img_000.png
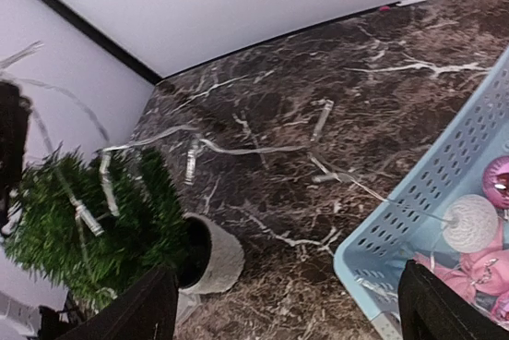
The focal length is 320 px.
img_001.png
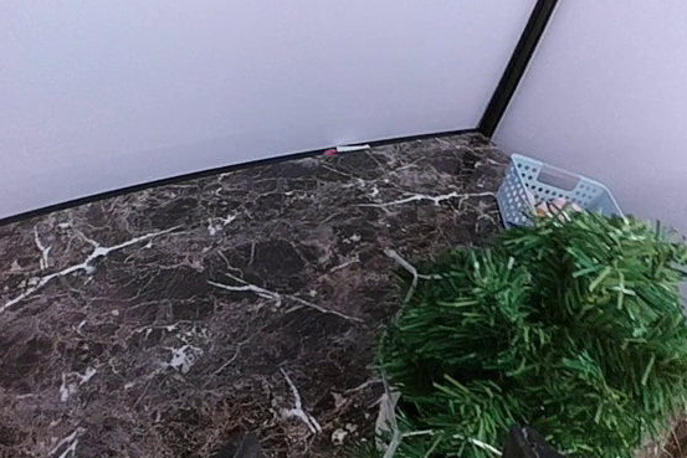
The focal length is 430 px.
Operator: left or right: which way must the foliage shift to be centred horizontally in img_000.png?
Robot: right
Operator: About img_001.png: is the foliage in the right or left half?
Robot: right
